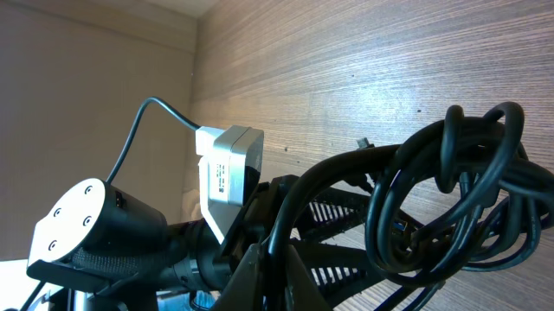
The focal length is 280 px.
> Which one is closer up, the point at 336,164 or the point at 297,46?
a. the point at 336,164 b. the point at 297,46
a. the point at 336,164
